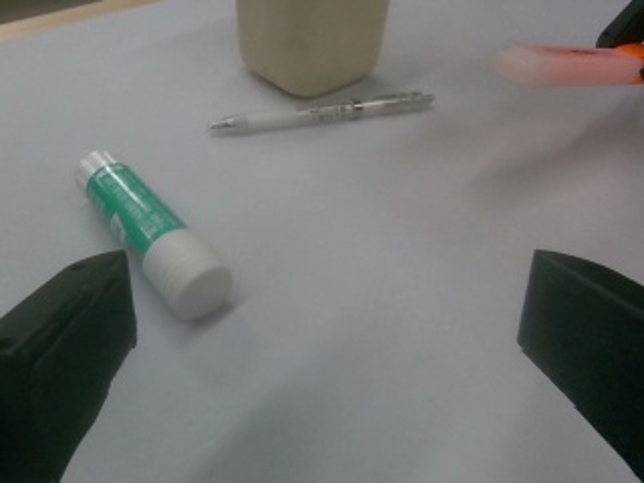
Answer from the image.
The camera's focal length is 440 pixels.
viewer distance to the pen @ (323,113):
27 centimetres.
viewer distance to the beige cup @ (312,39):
26 centimetres.
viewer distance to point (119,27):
36 centimetres.
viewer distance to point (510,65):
21 centimetres.
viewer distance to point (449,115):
29 centimetres.
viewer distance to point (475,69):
35 centimetres.
